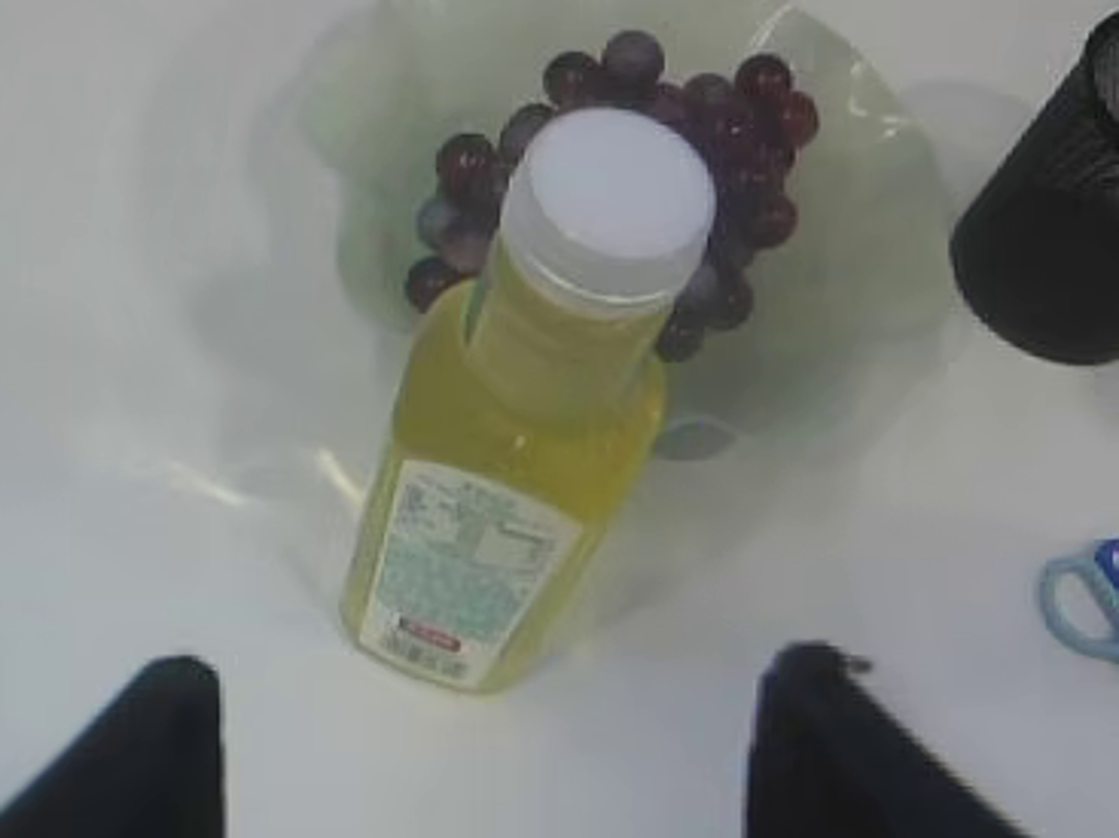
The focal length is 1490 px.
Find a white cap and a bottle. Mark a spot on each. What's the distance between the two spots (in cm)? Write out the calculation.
White cap: at (605, 214), depth ≈ 28.8 cm
Bottle: at (532, 388), depth ≈ 32.2 cm
Difference across the image ≈ 3.6 cm
Depth difference = 32.2 − 28.8 = 3.4 cm
Distance = √(difference across the image² + depth difference²) = √(3.6² + 3.4²) = 5.0 cm
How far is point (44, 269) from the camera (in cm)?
50.0
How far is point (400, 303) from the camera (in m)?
0.458
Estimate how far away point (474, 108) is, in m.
0.548
